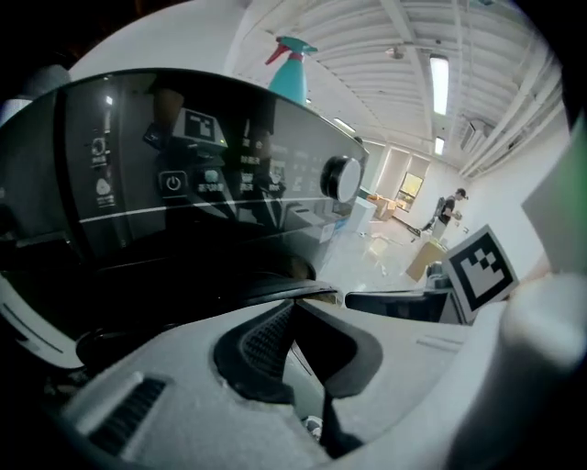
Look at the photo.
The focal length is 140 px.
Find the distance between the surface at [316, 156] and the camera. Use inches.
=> 5.5 inches
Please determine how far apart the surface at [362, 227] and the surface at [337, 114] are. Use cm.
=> 389.5 centimetres
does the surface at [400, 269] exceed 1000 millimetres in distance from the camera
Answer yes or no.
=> yes
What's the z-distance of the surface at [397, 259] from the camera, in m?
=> 2.157 metres
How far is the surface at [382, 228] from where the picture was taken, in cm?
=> 325.6 centimetres
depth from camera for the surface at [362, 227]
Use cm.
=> 266.9 centimetres
